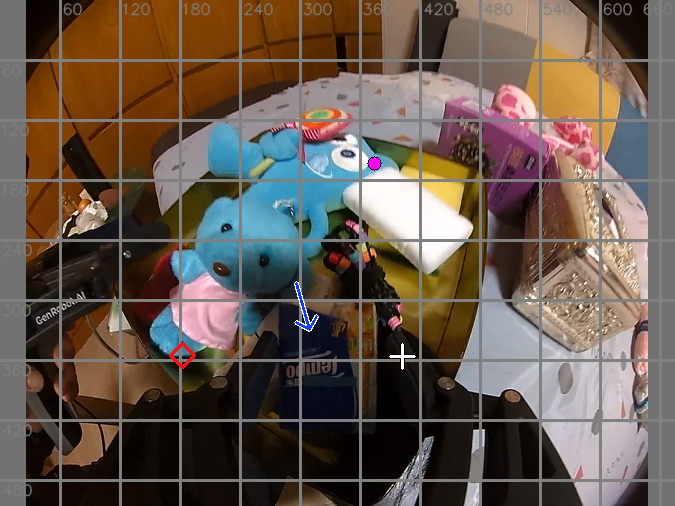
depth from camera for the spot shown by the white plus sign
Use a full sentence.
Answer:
The distance from the camera to the spot shown by the white plus sign is 9.3 cm.
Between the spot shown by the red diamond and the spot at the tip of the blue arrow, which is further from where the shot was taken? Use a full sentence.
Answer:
Of the two, the spot at the tip of the blue arrow and the spot shown by the red diamond, the farther is the spot shown by the red diamond.
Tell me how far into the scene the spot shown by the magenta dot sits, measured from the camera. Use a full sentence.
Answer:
Relative to the camera, the spot shown by the magenta dot sits at a depth of 20.5 cm.
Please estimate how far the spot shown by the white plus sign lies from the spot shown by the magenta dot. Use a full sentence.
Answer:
In the real scene, the spot shown by the white plus sign and the spot shown by the magenta dot are separated by 17.7 cm, point to point.
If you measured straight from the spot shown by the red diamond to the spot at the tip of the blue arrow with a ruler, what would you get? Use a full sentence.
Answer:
The actual distance between the spot shown by the red diamond and the spot at the tip of the blue arrow is close to 11.9 cm.
